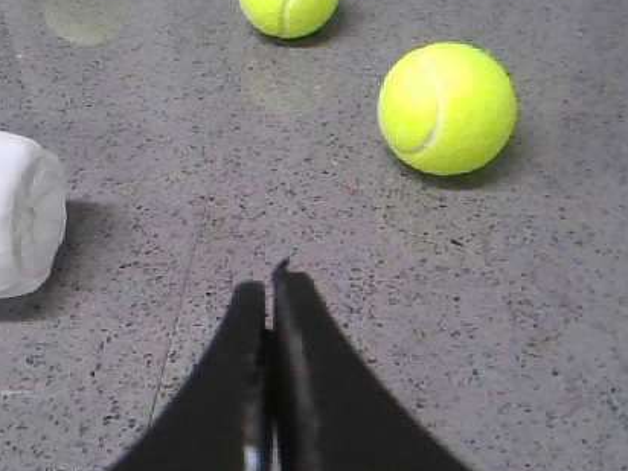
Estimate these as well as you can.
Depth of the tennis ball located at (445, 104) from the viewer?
About 349 mm
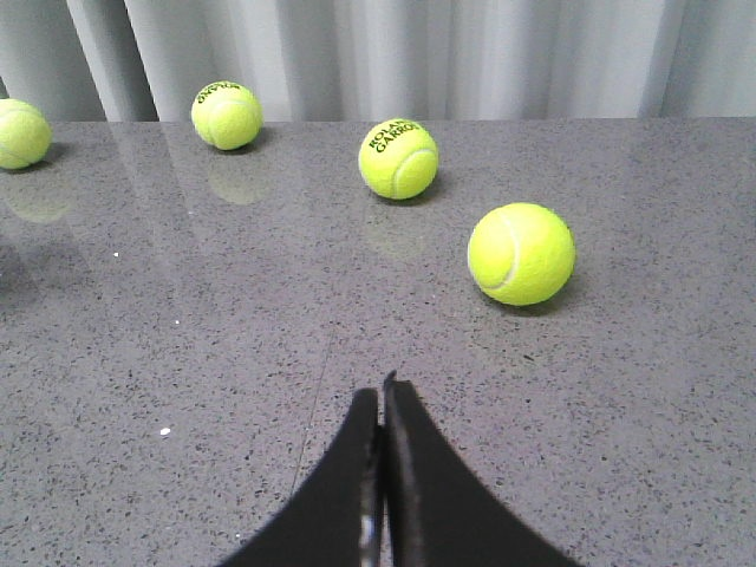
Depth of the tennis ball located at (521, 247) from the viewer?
About 351 mm
